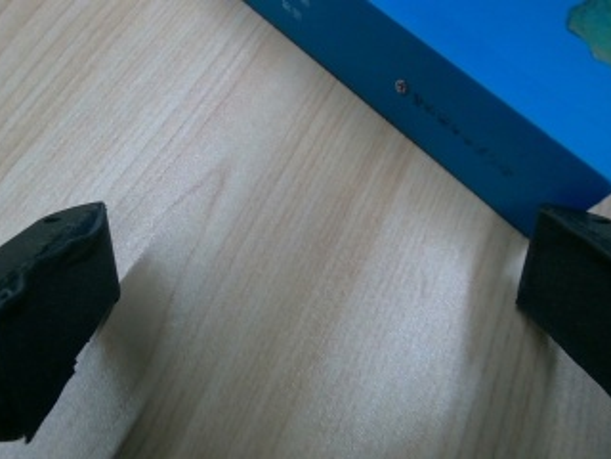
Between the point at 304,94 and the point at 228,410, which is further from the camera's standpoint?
the point at 304,94

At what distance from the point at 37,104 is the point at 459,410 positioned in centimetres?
13.2

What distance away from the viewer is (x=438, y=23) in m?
0.092

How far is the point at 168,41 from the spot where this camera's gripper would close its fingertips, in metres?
0.076

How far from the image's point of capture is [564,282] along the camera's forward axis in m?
0.076

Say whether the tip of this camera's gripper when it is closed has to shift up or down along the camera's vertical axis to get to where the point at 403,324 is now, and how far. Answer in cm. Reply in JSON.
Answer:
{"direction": "down", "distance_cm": 1.9}

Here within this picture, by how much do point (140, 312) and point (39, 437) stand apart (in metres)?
0.031

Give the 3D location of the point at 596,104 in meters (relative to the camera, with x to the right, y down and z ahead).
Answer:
(0.059, -0.025, 0.086)

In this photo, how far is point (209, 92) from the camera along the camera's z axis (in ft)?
0.382

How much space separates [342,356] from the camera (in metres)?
0.091

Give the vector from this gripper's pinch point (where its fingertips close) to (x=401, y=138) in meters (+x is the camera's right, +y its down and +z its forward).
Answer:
(0.021, -0.027, 0.002)

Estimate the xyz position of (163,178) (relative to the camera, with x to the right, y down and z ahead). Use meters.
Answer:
(-0.037, -0.013, 0.106)

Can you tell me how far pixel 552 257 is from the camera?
3.08 inches

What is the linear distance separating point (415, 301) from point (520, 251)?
3.0cm

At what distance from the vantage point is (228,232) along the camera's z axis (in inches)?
3.98

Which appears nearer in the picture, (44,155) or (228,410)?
(228,410)

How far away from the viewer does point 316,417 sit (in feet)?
0.283

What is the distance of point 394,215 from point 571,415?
57mm

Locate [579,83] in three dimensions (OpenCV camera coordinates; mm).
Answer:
(57, -30, 88)

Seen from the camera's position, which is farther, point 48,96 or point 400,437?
point 48,96

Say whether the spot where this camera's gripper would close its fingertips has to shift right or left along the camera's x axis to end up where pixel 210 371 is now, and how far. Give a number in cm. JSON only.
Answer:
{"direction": "left", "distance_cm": 2.6}

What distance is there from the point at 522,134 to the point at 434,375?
0.178ft

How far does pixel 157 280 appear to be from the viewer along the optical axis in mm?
96

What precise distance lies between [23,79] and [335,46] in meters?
0.089

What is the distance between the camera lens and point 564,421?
8.8 centimetres
